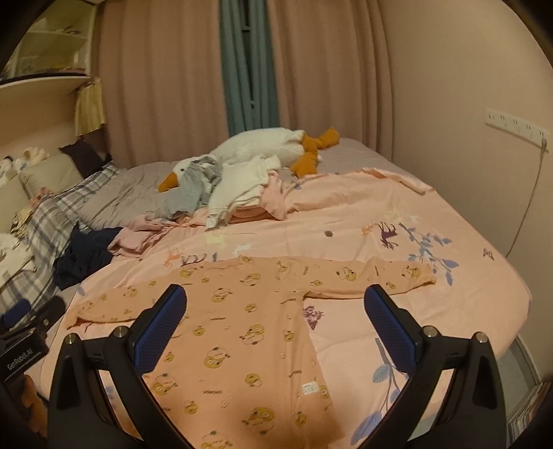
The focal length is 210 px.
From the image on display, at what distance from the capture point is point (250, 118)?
1292mm

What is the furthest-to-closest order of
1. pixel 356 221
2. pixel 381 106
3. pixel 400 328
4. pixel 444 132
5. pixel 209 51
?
1. pixel 381 106
2. pixel 209 51
3. pixel 444 132
4. pixel 356 221
5. pixel 400 328

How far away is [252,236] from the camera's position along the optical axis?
2.118 feet

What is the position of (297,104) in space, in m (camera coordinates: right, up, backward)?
(0.144, 0.830, -1.279)

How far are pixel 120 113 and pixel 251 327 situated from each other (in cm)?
173.5

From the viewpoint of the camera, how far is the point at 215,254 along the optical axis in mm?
594

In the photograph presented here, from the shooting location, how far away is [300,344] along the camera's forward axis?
33.3cm

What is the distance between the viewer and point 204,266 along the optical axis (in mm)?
548

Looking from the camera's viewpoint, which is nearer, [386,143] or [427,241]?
[427,241]

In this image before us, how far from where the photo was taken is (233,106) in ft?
4.085

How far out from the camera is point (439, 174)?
1.003 metres

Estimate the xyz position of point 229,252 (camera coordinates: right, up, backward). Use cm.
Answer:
(-13.5, -7.6, -59.5)

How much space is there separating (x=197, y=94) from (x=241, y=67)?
14.04 inches

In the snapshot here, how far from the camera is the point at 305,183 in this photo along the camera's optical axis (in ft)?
2.586

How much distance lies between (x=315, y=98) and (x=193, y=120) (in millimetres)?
863

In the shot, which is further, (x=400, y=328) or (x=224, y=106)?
(x=224, y=106)

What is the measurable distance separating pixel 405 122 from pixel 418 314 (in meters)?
1.441

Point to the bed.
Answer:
[466,241]
